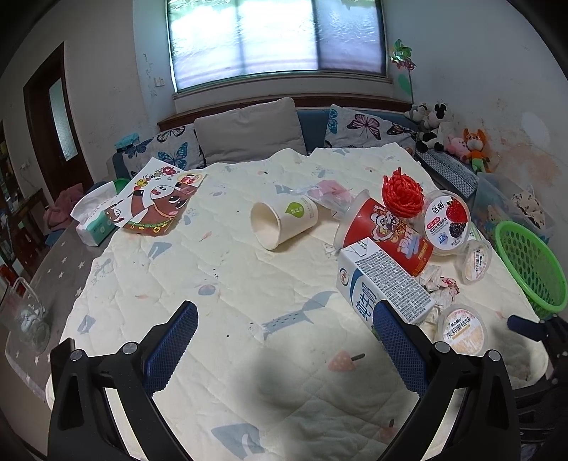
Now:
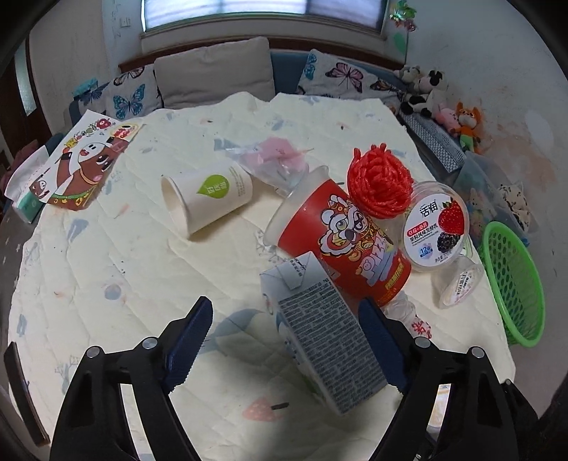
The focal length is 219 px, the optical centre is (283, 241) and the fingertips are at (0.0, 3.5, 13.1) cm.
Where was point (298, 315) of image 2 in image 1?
[368, 268]
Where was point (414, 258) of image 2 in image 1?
[435, 244]
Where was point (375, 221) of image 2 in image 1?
[404, 219]
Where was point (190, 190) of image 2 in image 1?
[281, 210]
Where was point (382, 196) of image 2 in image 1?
[404, 200]
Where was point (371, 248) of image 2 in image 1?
[404, 234]
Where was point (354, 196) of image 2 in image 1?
[388, 205]
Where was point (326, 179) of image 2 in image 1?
[369, 198]
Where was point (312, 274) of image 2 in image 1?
[371, 248]
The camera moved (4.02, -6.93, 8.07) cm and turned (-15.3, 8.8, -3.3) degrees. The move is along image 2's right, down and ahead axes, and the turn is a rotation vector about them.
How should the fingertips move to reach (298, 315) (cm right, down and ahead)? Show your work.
In image 1: (368, 268)
Lens distortion: small
Corrected for the turn = (368, 268) rotated by (15.3, -8.8, 3.3) degrees = (331, 213)
Parallax in y = 213 − 315 = -102 px
Pixels from centre = 213 − 241 = -28 px
Depth = (focal length × move down − pixels from centre × move ahead) / parallax = (219 × (-6.93) − (-28) × 8.07) / (-102) = (-1517.67 − (-225.96)) / (-102) = -1291.71 / (-102) = 12.7 cm
Right of the camera ≈ 0.9 cm
Down from the camera ≈ 4.5 cm
From the fingertips = (right, down, depth) − fingertips = (0.9, 4.5, 12.7) − (0.0, 3.5, 13.1) = (0.9, 1.0, -0.4) cm
Would the fingertips close on that exact spot? yes
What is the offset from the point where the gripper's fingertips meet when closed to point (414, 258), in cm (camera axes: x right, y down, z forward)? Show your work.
In image 1: (435, 244)
Lens distortion: noticeable, but triangulation still works here
Corrected for the turn = (435, 244) rotated by (15.3, -8.8, 3.3) degrees = (394, 194)
Parallax in y = 194 − 258 = -64 px
Pixels from centre = 194 − 241 = -47 px
Depth = (focal length × move down − pixels from centre × move ahead) / parallax = (219 × (-6.93) − (-47) × 8.07) / (-64) = (-1517.67 − (-379.29)) / (-64) = -1138.38 / (-64) = 17.8 cm
Right of the camera ≈ 12.2 cm
Down from the camera ≈ 1.6 cm
From the fingertips = (right, down, depth) − fingertips = (12.2, 1.6, 17.8) − (0.0, 3.5, 13.1) = (12.2, -1.9, 4.7) cm
Would the fingertips close on that exact spot? no
